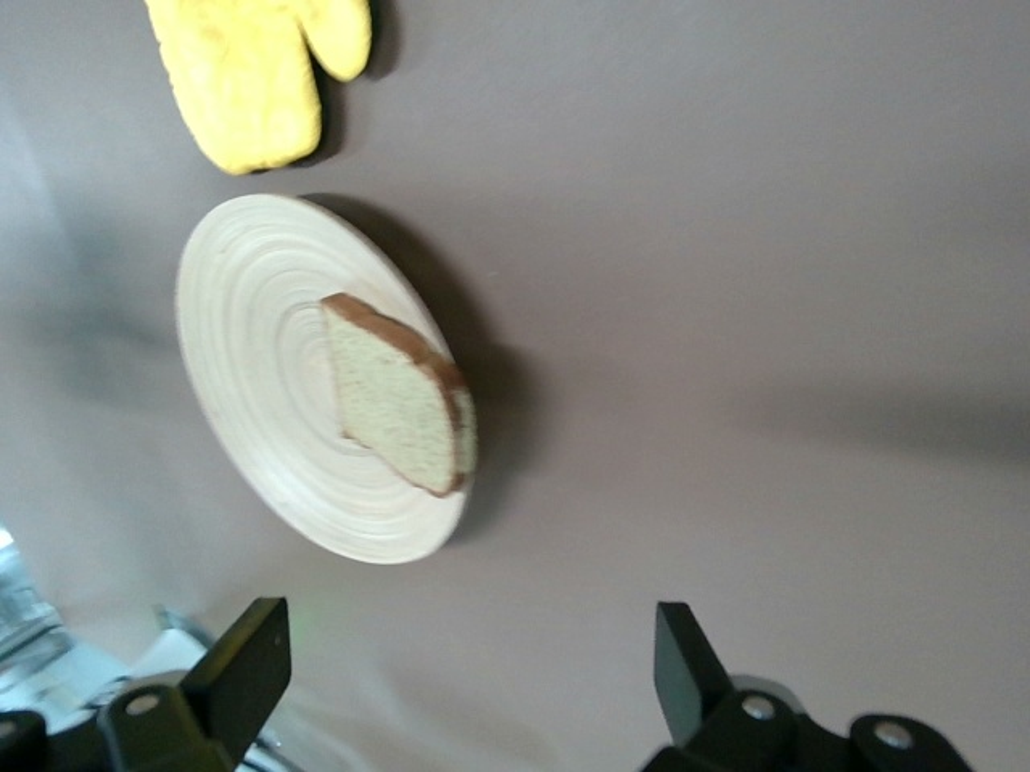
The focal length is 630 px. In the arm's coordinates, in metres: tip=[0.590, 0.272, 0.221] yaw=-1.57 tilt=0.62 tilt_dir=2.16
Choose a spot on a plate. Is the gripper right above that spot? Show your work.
Plate: pixel (266, 256)
Where the gripper would land: (704, 344)
Error right in the image ≈ -0.296 m
Error up in the image ≈ 0.023 m
Image right, in the arm's axes = (cos(yaw), sin(yaw)) = (cos(-1.57), sin(-1.57)) = (0.001, -1.000)
Image up, in the arm's axes = (-sin(yaw), cos(yaw)) = (1.000, 0.001)
Move = error right × image right + error up × image up = -0.296 × (0.001, -1.000) + 0.023 × (1.000, 0.001) = (0.023, 0.296) m
Target = tip + move = (0.590, 0.272) + (0.023, 0.296) = (0.613, 0.568) m
Length of the move = √(0.023² + 0.296²) = 0.297 m
Lined up (within 0.02 m)? 0.297 ≥ 0.02, so no
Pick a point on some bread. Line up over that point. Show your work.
Bread: pixel (403, 394)
Where the gripper would land: (704, 344)
Error right in the image ≈ -0.170 m
Error up in the image ≈ -0.048 m
Image right, in the arm's axes = (cos(yaw), sin(yaw)) = (cos(-1.57), sin(-1.57)) = (0.001, -1.000)
Image up, in the arm's axes = (-sin(yaw), cos(yaw)) = (1.000, 0.001)
Move = error right × image right + error up × image up = -0.170 × (0.001, -1.000) + (-0.048) × (1.000, 0.001) = (-0.048, 0.170) m
Target = tip + move = (0.590, 0.272) + (-0.048, 0.170) = (0.542, 0.442) m
Length of the move = √((-0.048)² + 0.170²) = 0.177 m
Lined up before moving (within 0.02 m)? 0.177 ≥ 0.02, so no
